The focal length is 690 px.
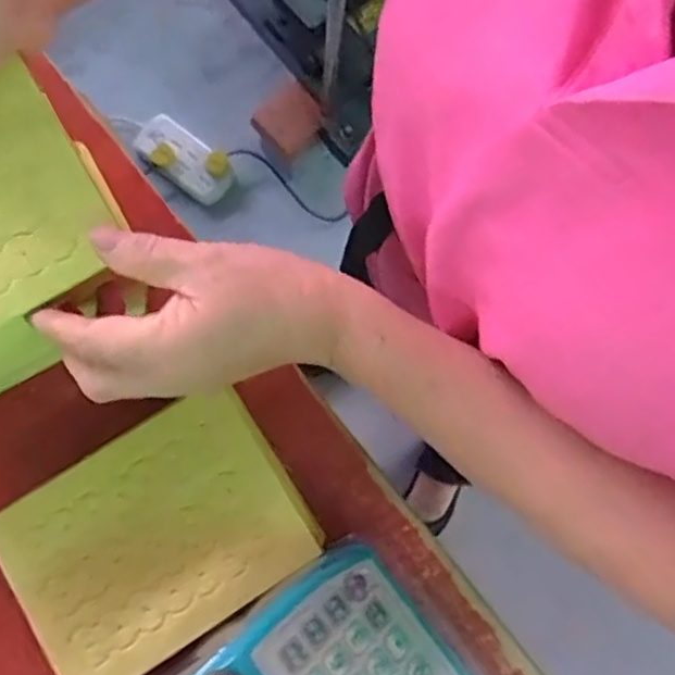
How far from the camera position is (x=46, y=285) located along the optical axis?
0.328 metres

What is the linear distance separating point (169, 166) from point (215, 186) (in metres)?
0.098

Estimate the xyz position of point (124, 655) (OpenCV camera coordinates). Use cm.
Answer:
(-11.8, 17.5, 38.5)

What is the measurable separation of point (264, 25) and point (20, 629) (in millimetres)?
1039

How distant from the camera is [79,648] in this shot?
0.383 m

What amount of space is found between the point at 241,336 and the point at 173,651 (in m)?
0.195

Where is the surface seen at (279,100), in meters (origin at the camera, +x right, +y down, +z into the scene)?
(-0.103, -0.427, 1.213)

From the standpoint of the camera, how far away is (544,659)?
4.414 ft

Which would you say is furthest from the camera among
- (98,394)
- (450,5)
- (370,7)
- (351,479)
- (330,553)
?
(370,7)

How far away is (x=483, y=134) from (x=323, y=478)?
0.836ft

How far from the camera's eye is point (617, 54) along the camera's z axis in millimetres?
200

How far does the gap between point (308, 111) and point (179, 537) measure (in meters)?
0.973

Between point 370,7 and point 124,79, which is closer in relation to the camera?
point 370,7

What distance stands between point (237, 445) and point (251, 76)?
3.795ft

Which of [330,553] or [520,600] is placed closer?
[330,553]

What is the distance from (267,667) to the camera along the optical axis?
1.146ft

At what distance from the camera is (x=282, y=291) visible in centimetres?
31.3

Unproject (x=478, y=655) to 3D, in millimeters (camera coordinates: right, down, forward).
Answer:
(83, 190, 440)

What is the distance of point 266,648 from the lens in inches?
13.91

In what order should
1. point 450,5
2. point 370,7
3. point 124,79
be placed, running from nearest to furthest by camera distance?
point 450,5 → point 370,7 → point 124,79

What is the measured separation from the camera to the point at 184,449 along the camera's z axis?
40.1 centimetres

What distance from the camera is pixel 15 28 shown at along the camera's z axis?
0.302m
